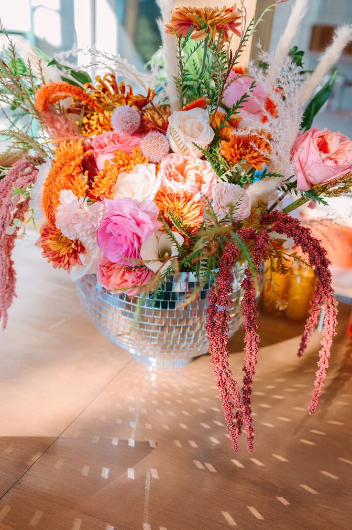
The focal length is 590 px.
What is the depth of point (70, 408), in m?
0.758
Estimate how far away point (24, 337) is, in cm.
88.4
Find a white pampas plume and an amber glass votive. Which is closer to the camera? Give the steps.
White pampas plume: at (284, 118), depth ≈ 63.7 cm
Amber glass votive: at (299, 292), depth ≈ 95.1 cm
Comparison: 63.7 < 95.1
Answer: white pampas plume
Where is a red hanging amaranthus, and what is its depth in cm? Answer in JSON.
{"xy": [248, 306], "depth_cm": 59.3}
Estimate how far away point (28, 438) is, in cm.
70.7
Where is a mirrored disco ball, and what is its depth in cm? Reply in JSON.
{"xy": [157, 319], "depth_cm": 72.4}
